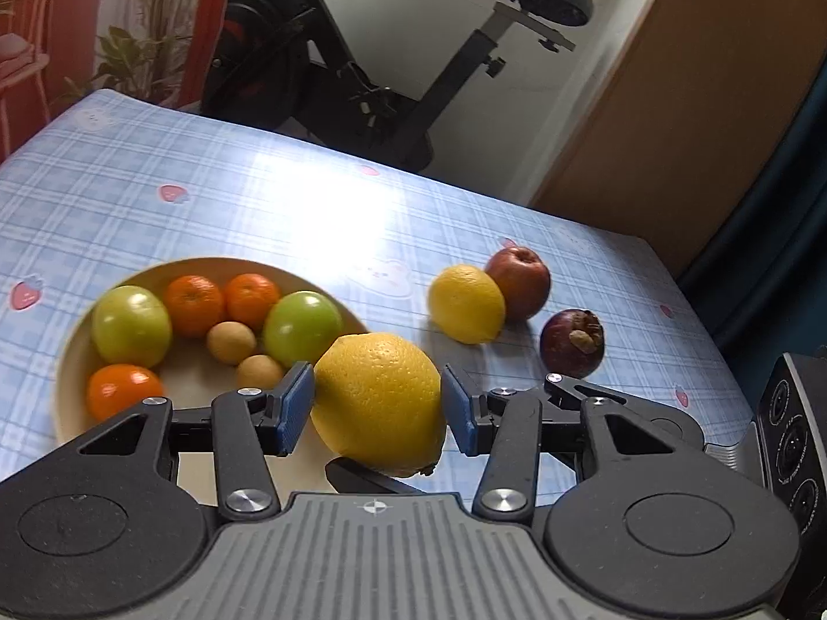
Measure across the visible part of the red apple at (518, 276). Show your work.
Real span: about 6.0 cm
Edges: (505, 244), (535, 315)
Span in pixels = sqrt((535 - 505)^2 + (315 - 244)^2) = 77 px
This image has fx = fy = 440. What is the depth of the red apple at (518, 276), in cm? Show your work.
Distance = focal length * real span / span in pixels = 440 * 6.0 / 77 = 34.3 cm
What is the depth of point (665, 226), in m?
0.586
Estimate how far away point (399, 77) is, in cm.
111.6
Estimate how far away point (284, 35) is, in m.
0.869
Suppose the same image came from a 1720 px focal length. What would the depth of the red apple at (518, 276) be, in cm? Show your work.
Distance = focal length * real span / span in pixels = 1720 * 6.0 / 77 = 134.0 cm
